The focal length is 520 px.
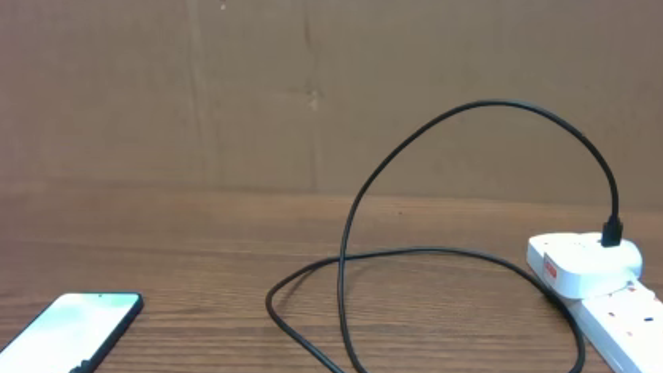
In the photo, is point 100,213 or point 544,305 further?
point 100,213

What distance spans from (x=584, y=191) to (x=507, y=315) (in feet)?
0.839

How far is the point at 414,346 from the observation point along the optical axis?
0.373m

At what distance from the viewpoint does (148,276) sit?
49.3 cm

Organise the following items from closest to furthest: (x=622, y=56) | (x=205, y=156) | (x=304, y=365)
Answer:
(x=304, y=365), (x=622, y=56), (x=205, y=156)

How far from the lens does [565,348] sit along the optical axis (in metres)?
0.358

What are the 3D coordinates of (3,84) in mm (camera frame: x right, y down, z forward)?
(-421, -130, 708)

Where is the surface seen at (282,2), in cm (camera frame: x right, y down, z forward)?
(-5.3, -20.3, 58.9)

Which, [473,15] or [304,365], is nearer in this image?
[304,365]

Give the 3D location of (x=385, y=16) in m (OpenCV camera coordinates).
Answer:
(0.060, -0.184, 0.567)

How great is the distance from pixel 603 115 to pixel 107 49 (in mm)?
585

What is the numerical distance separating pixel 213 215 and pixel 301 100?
6.63 inches

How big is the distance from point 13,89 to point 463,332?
650 mm

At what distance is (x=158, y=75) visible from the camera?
0.654 m

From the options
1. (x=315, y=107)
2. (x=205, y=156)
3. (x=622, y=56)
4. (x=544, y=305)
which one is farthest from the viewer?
(x=205, y=156)

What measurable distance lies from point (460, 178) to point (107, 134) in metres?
0.456

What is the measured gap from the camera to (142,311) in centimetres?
44.1

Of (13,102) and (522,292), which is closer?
(522,292)

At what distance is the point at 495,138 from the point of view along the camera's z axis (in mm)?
583

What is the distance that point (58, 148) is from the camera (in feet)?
2.377

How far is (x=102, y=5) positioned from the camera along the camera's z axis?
63.9 centimetres

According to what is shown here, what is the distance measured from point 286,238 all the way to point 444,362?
241 millimetres

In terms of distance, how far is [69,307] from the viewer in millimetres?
438
